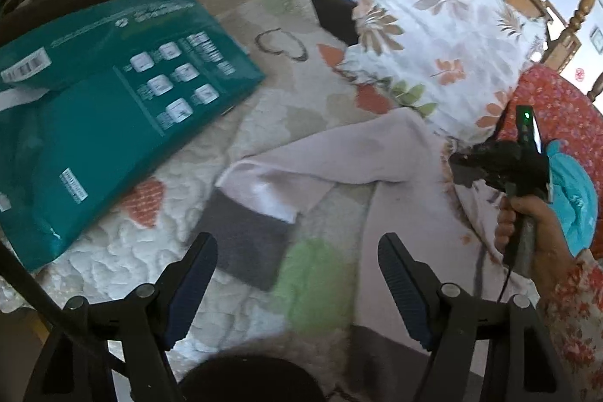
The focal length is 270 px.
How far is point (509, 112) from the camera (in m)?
0.53
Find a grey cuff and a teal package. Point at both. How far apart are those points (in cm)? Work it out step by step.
Grey cuff: at (244, 236), depth ≈ 22.6 cm
Teal package: at (86, 118), depth ≈ 16.6 cm
Gap in the image plane ≈ 16.4 cm
Depth gap = 22.6 − 16.6 = 6.0 cm
Distance = √(gap in the image plane² + depth gap²) = √(16.4² + 6.0²) = 17.5 cm
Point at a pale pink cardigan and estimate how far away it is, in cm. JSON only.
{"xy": [410, 187], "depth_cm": 38.4}
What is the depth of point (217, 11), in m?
0.40
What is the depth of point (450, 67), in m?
0.47
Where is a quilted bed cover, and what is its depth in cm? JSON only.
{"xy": [138, 256], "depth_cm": 17.7}
